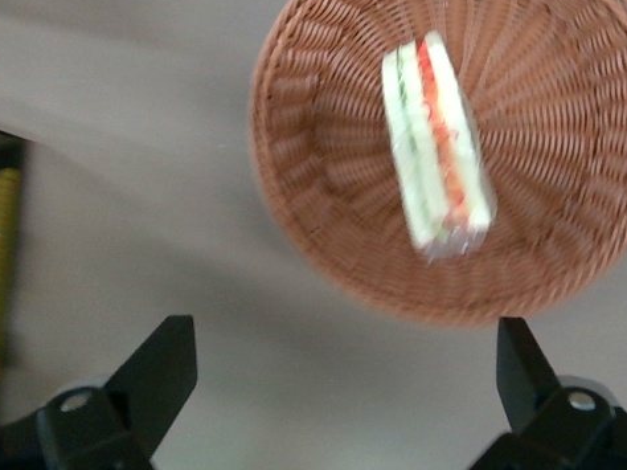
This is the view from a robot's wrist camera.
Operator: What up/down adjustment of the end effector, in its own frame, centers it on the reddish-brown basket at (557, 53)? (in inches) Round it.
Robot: 4 inches up
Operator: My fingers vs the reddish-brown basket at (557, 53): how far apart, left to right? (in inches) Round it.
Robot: 5 inches to the right
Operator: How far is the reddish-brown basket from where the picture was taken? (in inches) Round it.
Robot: 15 inches
